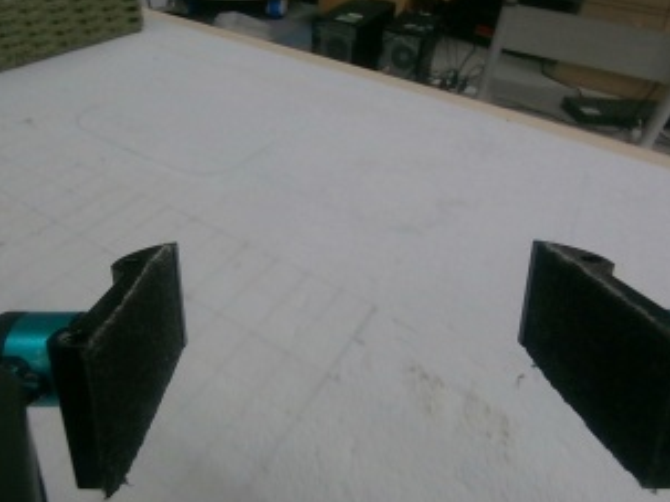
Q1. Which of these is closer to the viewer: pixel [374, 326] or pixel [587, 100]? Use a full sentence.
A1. Looking at pixel [374, 326] and pixel [587, 100], what sits nearer the lens is pixel [374, 326].

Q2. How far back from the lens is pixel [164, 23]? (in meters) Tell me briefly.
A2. The camera depth at pixel [164, 23] is 0.54 m.

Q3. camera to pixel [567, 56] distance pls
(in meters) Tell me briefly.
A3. Pixel [567, 56] lies at roughly 1.72 m from the camera.

